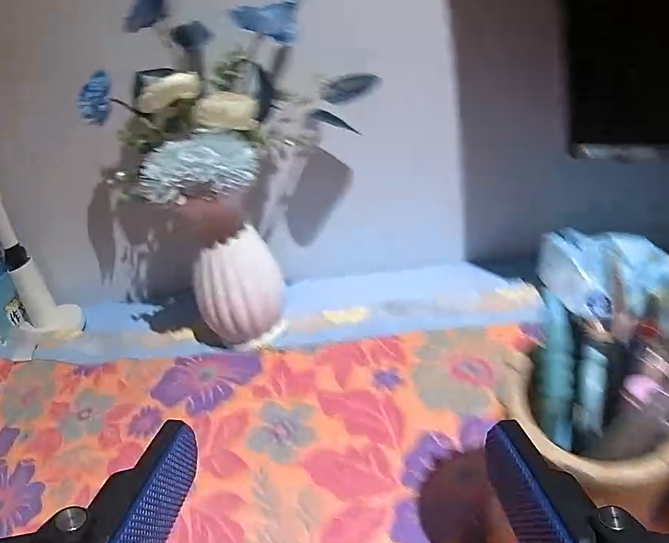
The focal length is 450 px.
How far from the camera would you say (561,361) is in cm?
18.2

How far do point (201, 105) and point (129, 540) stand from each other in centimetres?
35.3

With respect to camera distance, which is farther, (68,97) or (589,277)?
(68,97)

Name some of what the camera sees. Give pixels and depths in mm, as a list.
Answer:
- brown pot (609, 470): 136 mm

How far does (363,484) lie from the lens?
0.936ft

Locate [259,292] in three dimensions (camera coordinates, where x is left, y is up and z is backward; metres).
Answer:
(0.071, -0.020, -0.424)

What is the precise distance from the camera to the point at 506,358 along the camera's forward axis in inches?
14.33

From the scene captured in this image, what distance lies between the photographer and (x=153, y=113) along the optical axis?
381 millimetres

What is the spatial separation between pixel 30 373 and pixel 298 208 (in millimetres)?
401

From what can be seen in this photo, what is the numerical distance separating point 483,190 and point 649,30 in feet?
0.872

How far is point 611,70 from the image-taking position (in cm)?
31.2

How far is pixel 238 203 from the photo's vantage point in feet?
1.325

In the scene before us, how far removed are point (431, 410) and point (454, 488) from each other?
7.6 centimetres

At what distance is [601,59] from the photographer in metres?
0.309

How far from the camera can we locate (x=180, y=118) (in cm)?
38.1

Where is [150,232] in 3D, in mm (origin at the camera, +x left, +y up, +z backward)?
(246, 56, -566)

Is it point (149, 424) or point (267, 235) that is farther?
point (267, 235)
